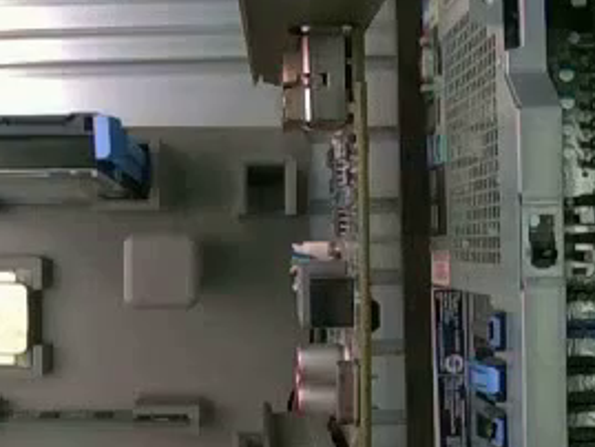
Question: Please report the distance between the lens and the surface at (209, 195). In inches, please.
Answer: 14.3

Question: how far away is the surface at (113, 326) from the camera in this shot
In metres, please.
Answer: 0.360

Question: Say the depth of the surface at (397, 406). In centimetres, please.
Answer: 37.2

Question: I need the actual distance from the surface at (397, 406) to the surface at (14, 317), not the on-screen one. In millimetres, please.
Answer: 165

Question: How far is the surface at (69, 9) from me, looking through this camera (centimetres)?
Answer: 37.1

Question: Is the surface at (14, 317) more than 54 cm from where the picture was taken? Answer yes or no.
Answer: no

